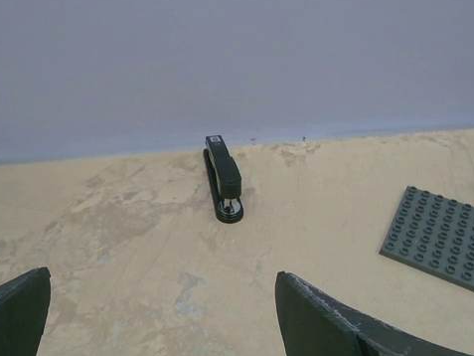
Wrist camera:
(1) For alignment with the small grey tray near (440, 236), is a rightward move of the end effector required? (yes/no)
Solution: Yes.
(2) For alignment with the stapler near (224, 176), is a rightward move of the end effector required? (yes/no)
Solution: Yes.
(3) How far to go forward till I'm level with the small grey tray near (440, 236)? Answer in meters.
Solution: 0.203 meters.
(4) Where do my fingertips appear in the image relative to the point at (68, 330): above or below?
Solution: Above.
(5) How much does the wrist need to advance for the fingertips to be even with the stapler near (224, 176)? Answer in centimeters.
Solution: 27.6 centimeters.
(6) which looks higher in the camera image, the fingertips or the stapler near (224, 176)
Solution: The stapler near (224, 176).
